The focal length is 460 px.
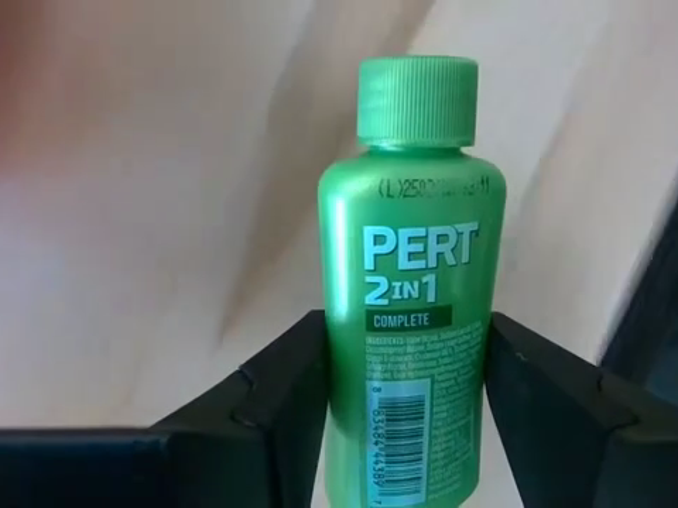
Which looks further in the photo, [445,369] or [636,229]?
[636,229]

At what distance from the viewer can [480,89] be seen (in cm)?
13.9

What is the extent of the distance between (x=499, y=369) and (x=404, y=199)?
38 millimetres

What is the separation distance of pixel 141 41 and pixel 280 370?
0.318 ft

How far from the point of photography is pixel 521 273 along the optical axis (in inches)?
5.97

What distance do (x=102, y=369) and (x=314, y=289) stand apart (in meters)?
0.064

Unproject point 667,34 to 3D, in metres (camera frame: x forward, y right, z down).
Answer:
(0.147, 0.110, -0.074)

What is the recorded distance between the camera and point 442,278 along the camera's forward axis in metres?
0.082

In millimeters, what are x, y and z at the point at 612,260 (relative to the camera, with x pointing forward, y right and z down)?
(157, 97, 2)

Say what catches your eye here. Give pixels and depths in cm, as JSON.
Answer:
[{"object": "small green bottle", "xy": [411, 268], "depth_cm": 8.1}]

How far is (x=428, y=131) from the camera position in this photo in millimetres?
80

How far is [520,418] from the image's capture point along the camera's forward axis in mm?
79

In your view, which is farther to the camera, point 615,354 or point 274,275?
point 615,354

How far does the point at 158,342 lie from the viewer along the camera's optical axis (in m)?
0.134

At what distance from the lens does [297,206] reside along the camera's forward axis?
135mm

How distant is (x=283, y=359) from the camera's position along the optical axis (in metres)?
0.079

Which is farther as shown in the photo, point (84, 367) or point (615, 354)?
point (615, 354)

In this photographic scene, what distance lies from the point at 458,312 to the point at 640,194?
11.4 centimetres
